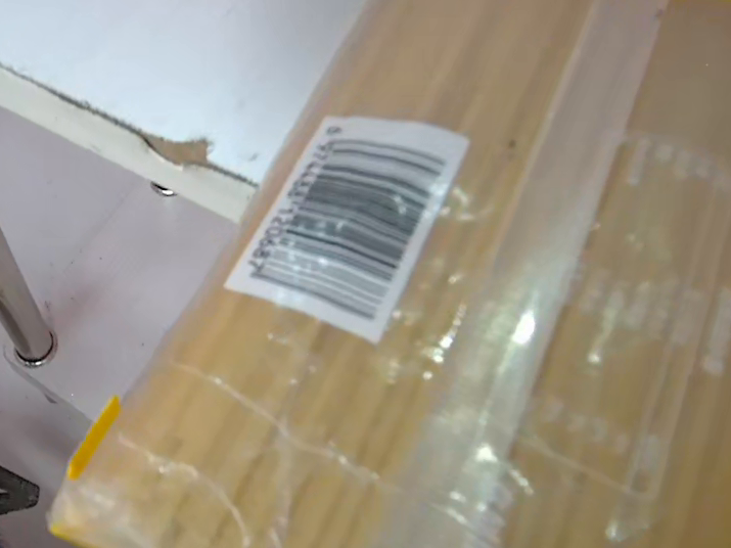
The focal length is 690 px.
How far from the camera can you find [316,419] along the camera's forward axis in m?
0.10

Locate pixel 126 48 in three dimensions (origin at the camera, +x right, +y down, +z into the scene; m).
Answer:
(-0.060, -0.054, 0.169)

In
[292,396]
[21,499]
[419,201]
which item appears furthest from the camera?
[21,499]

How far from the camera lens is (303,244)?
11.0 cm

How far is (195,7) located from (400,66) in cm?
7.4

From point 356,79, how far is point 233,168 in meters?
0.03

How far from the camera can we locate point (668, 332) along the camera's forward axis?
114mm

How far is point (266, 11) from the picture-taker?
180 millimetres

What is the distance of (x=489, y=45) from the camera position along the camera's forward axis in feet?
0.44

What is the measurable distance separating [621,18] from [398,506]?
0.300ft

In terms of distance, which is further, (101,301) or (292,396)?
(101,301)

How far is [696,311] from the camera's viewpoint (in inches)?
4.58

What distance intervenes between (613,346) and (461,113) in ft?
0.14

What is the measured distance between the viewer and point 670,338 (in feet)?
0.37

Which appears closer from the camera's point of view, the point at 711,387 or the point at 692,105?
the point at 711,387

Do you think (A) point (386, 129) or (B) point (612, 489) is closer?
(B) point (612, 489)

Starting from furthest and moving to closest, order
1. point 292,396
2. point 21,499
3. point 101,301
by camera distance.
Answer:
point 101,301
point 21,499
point 292,396

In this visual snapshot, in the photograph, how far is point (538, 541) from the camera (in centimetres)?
9.3

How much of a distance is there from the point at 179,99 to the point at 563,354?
100 mm

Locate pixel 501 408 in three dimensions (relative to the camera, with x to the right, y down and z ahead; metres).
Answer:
(0.016, 0.017, 0.102)

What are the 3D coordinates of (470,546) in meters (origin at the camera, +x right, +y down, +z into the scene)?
(0.012, 0.031, 0.090)

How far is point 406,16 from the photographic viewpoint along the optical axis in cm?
14.0
